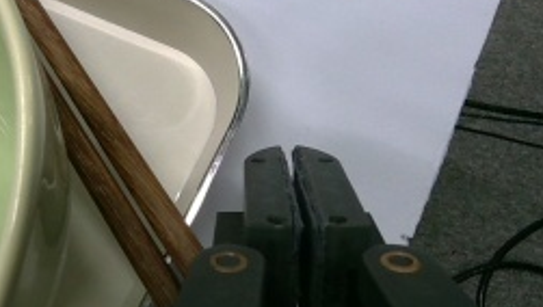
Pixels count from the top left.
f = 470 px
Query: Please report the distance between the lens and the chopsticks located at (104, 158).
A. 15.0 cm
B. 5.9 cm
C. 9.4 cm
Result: C
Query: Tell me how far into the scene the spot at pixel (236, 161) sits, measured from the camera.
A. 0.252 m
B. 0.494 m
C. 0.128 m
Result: C
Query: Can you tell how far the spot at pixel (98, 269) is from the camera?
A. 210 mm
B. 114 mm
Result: B
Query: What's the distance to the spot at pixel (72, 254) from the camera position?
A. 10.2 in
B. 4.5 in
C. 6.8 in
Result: B
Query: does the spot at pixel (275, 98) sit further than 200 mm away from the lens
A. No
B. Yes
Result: A
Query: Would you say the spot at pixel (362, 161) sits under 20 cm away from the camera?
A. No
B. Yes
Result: B
